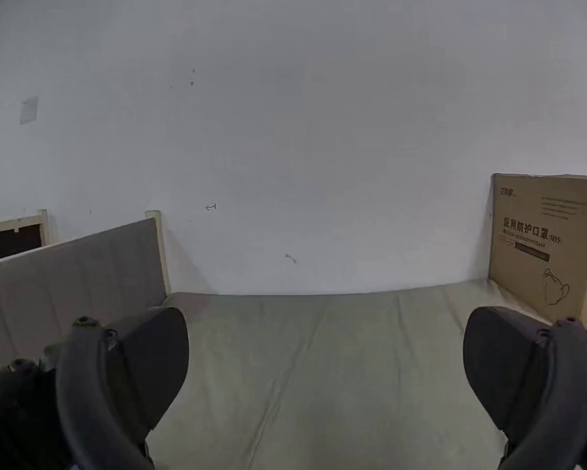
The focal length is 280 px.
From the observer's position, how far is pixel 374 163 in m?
1.057

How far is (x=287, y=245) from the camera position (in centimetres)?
116.4

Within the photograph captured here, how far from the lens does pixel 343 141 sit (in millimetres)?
1048

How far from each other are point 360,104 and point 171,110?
827 millimetres

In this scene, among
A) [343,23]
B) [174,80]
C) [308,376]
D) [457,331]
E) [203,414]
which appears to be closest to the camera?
[203,414]

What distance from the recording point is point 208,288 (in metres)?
1.242

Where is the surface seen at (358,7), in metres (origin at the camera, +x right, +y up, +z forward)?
(0.259, 0.969, 0.894)

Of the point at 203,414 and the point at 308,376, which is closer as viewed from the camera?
the point at 203,414

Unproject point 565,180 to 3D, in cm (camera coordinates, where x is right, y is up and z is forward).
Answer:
(85.2, 12.7, 57.7)

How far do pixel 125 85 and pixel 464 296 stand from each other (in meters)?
1.788

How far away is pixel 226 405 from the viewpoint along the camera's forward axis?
22.86 inches

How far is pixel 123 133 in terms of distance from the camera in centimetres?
111.5

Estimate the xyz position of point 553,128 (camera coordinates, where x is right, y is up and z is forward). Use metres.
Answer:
(1.303, 0.477, 0.904)

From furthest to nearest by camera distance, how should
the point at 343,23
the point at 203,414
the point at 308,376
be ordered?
the point at 343,23 → the point at 308,376 → the point at 203,414

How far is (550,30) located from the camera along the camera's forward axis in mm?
741

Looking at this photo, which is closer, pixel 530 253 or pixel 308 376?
pixel 308 376

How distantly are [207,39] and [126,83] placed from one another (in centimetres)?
45.9

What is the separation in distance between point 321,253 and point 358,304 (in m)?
0.262

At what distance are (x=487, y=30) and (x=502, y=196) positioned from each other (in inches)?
31.90

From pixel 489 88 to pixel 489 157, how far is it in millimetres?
325

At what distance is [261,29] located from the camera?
96.3 cm

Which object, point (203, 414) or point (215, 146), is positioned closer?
point (203, 414)

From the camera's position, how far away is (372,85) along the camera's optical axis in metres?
0.981
